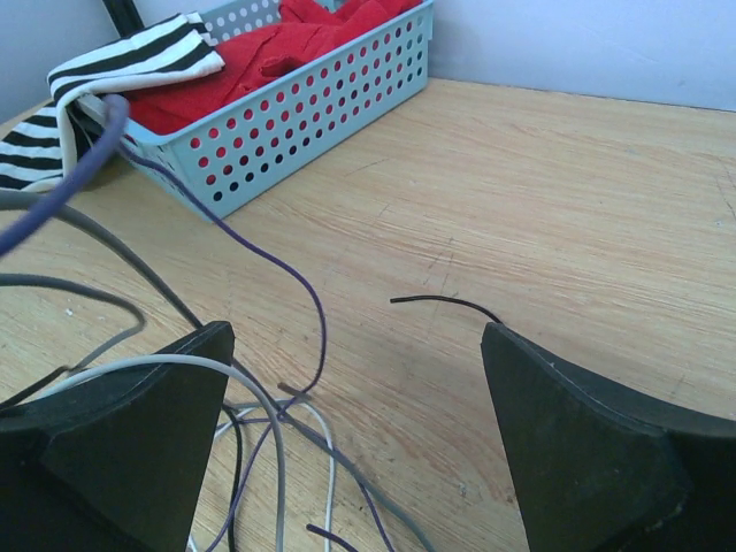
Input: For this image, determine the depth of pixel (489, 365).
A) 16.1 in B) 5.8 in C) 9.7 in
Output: B
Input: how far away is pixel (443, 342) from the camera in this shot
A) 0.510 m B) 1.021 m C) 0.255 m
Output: C
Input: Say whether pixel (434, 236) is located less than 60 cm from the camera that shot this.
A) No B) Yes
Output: B
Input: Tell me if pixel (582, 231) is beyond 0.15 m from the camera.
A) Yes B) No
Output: A
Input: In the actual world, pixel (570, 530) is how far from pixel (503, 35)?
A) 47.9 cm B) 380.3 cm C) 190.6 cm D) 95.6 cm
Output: A
